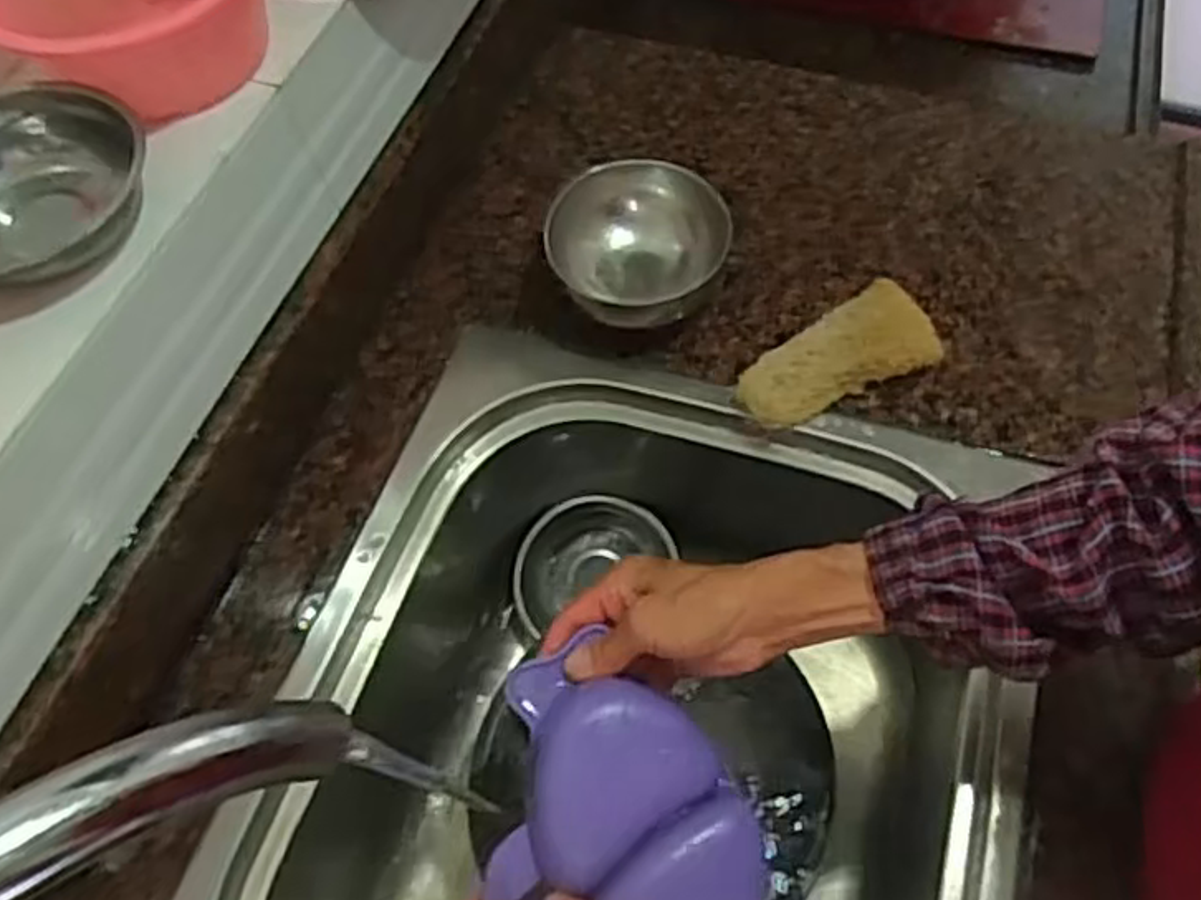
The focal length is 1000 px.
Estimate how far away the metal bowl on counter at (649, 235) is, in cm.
70.3
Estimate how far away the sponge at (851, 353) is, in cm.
67.9
